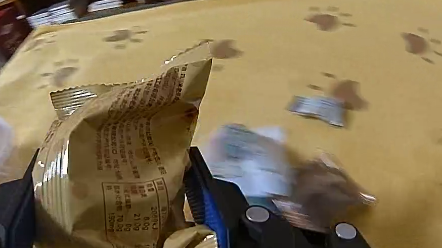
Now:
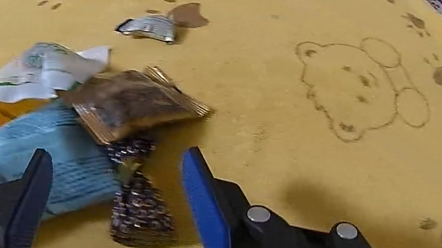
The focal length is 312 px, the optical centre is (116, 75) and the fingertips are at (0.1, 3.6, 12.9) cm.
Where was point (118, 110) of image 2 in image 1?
[311, 204]
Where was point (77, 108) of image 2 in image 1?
[279, 203]
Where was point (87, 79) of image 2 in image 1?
[291, 177]
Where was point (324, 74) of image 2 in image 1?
out of view
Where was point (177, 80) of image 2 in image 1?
[349, 169]
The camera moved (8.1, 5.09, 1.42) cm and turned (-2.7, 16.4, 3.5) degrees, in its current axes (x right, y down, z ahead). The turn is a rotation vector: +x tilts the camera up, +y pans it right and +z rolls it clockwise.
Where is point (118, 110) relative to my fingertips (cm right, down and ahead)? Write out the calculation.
Same point in image 1: (311, 204)
Lens distortion: too large to triangulate
Depth by eye ≈ 17.2 cm
Right of the camera = (x - centre x) · depth / focal length = (118 - 116) · 17.2 / 312 = 0.1 cm
Down from the camera = (y - centre y) · depth / focal length = (110 - 75) · 17.2 / 312 = 1.9 cm
Offset = (right, down, depth) - fingertips = (0.1, 1.9, 17.2) - (0.1, 3.6, 12.9) = (0.0, -1.7, 4.3) cm
Between the fingers? no
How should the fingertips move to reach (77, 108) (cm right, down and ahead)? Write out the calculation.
Same point in image 1: (279, 203)
Lens distortion: too large to triangulate
Depth by eye ≈ 16.6 cm
Right of the camera = (x - centre x) · depth / focal length = (77 - 116) · 16.6 / 312 = -2.1 cm
Down from the camera = (y - centre y) · depth / focal length = (108 - 75) · 16.6 / 312 = 1.8 cm
Offset = (right, down, depth) - fingertips = (-2.1, 1.8, 16.6) - (0.1, 3.6, 12.9) = (-2.2, -1.8, 3.7) cm
Between the fingers? no
